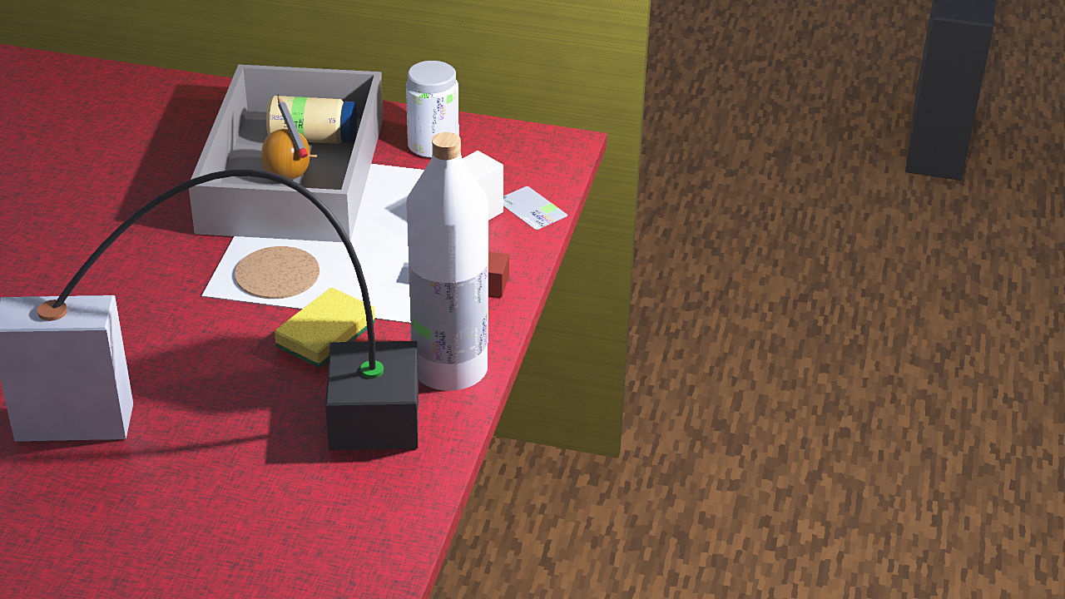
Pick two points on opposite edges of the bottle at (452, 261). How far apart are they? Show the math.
Physical size ≈ 8.6 cm
Edges: (408, 261), (487, 261)
Size in pixels = 487 - 408 = 79 px
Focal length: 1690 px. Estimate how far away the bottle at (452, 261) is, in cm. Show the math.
Distance from the camera = focal length × physical size / size in pixels = 1690 × 8.6 / 79 = 184.0 cm
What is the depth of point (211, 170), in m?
2.194
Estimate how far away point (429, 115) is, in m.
2.262
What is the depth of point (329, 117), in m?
2.284
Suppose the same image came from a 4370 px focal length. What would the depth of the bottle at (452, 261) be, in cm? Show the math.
Distance from the camera = focal length × physical size / size in pixels = 4370 × 8.6 / 79 = 475.7 cm
